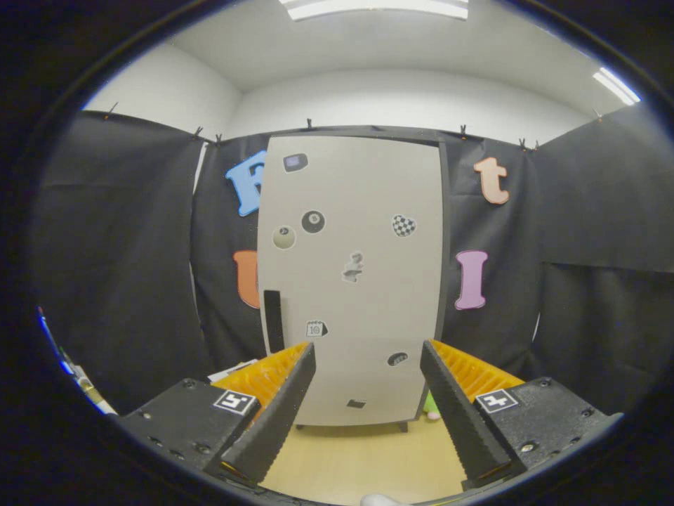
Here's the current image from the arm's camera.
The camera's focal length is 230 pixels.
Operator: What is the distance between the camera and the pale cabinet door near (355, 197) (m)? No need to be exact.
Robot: 0.42 m
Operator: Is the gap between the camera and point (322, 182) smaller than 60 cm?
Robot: yes
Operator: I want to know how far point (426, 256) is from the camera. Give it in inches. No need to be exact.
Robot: 17 in
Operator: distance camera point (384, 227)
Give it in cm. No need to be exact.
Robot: 42 cm
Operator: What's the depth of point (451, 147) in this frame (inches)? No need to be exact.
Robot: 38 in
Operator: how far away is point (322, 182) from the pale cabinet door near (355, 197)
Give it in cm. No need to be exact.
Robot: 7 cm
